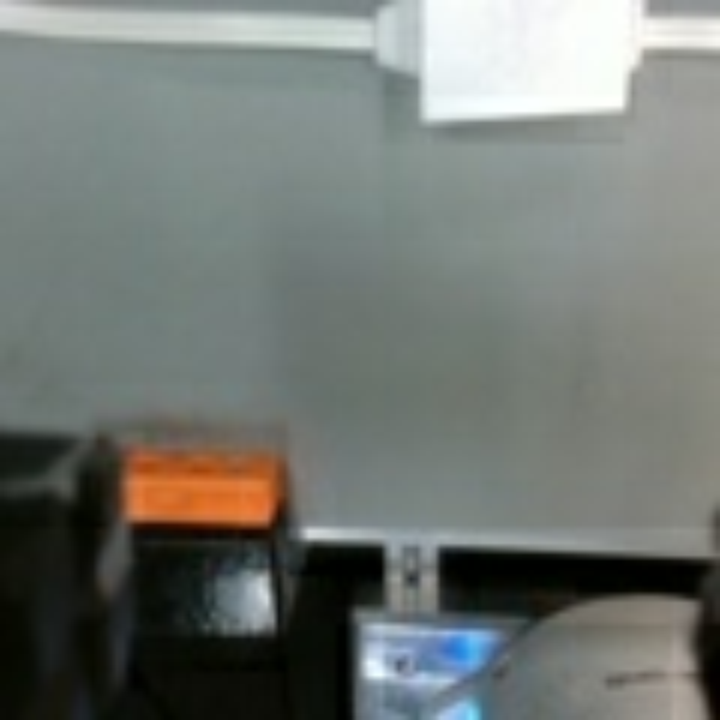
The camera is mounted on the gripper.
Q: So how far away from us is point (393, 267) in this picture in centimeters? Roughly is fine.
A: 24 cm
Q: Does point (471, 111) fall at a range of less than 50 cm from the camera?
A: yep
Q: Tell me the distance between the camera and point (483, 183). Give it in centimeters. Roughly is fine.
A: 23 cm
Q: Measured from the camera, is point (405, 609) farther than point (579, 405)?
A: yep
Q: What is the depth value of point (207, 321) in centimeters? Roughly is fine.
A: 25 cm
Q: Estimate the distance that separates point (471, 111) and point (405, 609). Give it in centimeters. Roughly is fine.
A: 27 cm
Q: How far back from the lens is point (477, 159) in centimeters? Roughly is fine.
A: 22 cm
Q: need distance point (393, 267) to point (207, 321)
Give it in centimeters. Roughly is fine.
A: 5 cm
